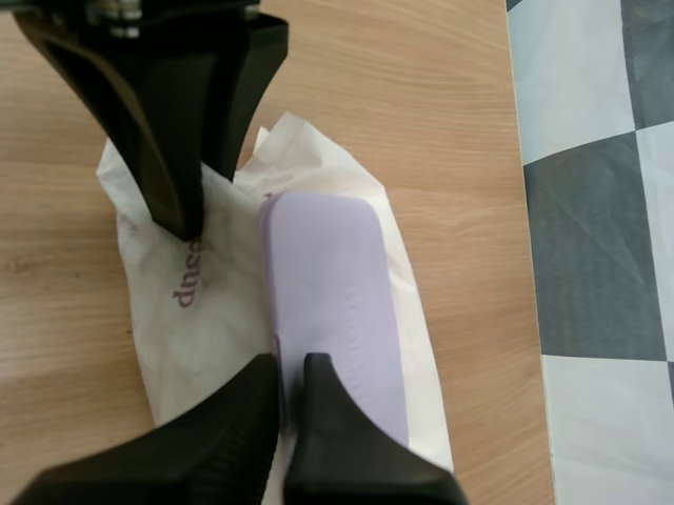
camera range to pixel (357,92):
255 millimeters
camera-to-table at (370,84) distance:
261 millimeters
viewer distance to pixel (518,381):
307 millimeters
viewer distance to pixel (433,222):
276 millimeters
